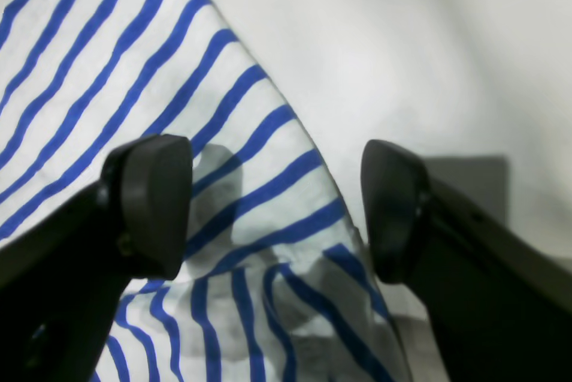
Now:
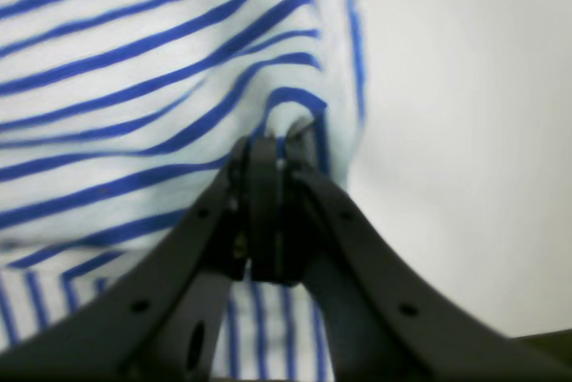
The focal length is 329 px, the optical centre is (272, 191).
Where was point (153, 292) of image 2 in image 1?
on the gripper
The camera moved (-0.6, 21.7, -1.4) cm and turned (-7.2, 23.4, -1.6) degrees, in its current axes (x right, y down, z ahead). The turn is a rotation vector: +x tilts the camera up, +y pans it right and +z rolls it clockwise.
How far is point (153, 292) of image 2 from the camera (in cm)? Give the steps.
Match in image 1: it moves with the camera, so can't triangulate
Estimated depth ~ 6.1 cm
